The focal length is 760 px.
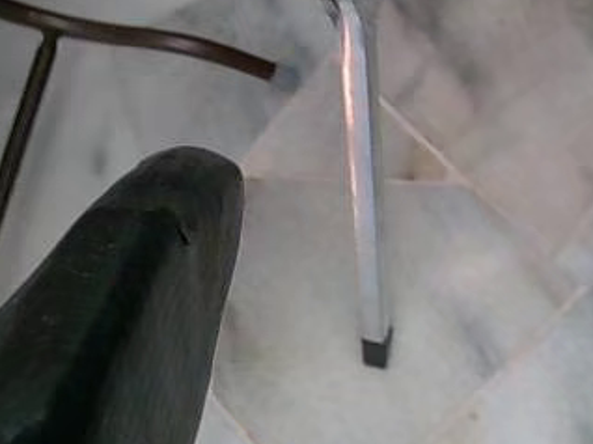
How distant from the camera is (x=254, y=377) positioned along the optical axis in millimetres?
709

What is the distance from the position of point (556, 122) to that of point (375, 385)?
0.294 metres

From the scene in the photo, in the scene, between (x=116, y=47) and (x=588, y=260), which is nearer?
(x=588, y=260)

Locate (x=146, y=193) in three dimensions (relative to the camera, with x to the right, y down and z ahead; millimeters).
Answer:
(-16, -3, 84)

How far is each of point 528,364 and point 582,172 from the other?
0.181 meters

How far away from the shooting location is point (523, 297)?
660 millimetres

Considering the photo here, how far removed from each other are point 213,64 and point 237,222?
0.721m

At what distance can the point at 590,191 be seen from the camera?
2.186 feet

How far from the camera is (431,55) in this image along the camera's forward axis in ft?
2.421

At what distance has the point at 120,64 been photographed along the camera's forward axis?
83.3 centimetres

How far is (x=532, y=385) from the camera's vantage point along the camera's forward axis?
0.642m

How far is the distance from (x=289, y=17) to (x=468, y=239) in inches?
11.92

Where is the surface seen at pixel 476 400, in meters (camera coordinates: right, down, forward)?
(0.155, 0.153, 0.652)

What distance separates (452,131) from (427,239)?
108 millimetres

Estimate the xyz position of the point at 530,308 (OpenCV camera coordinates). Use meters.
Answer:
(0.206, 0.078, 0.656)

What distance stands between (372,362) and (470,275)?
11.6 centimetres

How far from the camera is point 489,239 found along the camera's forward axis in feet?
2.231

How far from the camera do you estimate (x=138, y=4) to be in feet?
2.762

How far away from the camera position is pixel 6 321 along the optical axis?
0.067m

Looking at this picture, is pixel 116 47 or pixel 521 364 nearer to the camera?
pixel 521 364
